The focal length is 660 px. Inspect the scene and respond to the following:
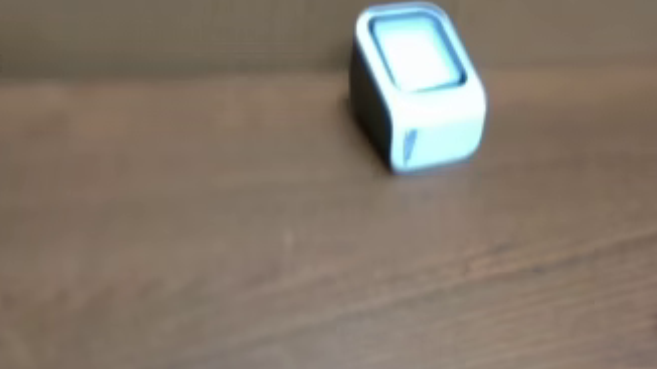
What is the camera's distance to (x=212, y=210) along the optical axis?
0.51m

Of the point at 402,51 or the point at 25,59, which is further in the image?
the point at 25,59

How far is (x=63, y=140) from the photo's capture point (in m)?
0.55

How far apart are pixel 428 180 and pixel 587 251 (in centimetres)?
14.1

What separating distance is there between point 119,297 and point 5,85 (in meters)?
0.28

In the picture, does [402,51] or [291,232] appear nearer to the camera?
[291,232]

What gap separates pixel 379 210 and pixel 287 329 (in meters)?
0.14

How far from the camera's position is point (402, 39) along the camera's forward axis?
565 mm

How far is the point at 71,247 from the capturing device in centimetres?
46.5

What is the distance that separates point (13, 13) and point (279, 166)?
0.27m

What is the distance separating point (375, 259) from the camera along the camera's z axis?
19.09 inches

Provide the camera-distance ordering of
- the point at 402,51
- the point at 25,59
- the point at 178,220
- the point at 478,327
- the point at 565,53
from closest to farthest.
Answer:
1. the point at 478,327
2. the point at 178,220
3. the point at 402,51
4. the point at 25,59
5. the point at 565,53

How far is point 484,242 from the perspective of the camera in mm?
509

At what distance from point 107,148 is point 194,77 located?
4.97 inches

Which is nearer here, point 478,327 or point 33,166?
point 478,327

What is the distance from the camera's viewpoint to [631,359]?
0.44 metres

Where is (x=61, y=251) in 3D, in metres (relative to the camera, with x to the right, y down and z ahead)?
(-0.188, 0.048, 0.463)

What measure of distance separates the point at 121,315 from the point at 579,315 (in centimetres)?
32.0

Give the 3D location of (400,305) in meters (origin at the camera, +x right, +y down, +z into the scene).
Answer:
(0.050, 0.085, 0.453)

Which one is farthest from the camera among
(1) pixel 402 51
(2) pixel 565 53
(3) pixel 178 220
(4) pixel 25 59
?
(2) pixel 565 53

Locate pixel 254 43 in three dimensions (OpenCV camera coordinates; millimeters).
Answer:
(-70, -133, 643)

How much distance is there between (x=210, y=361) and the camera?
1.328 feet

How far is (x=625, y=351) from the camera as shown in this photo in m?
0.44
